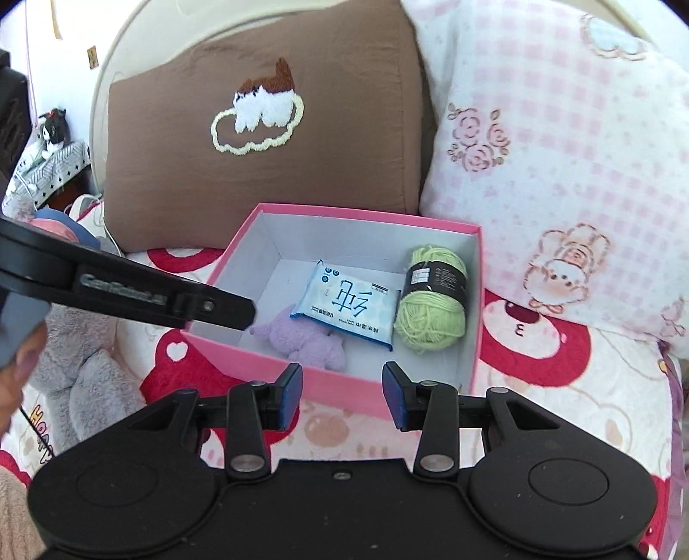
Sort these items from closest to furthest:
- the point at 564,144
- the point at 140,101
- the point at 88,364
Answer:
1. the point at 564,144
2. the point at 88,364
3. the point at 140,101

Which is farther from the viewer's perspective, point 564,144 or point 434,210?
point 434,210

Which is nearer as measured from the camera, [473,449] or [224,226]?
[473,449]

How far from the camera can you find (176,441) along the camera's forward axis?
0.061 meters

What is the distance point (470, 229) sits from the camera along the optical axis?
33.5cm

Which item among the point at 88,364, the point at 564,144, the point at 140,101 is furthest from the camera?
the point at 140,101

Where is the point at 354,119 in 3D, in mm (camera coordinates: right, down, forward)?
(13, -193, 309)

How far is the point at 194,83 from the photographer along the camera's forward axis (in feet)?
1.195

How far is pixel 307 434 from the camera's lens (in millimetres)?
325

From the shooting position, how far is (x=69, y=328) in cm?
29.0

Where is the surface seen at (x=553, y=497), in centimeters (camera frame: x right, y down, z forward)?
(3.9, 3.6, 4.1)

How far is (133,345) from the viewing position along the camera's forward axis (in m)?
0.416

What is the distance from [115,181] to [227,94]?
11.81 inches

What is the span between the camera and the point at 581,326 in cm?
34.8

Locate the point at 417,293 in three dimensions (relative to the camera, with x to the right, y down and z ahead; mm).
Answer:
(78, -6, 332)

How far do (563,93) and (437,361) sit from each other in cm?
32.2

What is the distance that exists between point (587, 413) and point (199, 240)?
60.7 centimetres

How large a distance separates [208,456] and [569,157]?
1.643 ft

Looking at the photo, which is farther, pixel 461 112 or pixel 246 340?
pixel 246 340

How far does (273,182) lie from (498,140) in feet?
0.873

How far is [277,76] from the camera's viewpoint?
1.009 feet

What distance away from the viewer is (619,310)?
307 mm

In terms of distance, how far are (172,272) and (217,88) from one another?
30.5cm
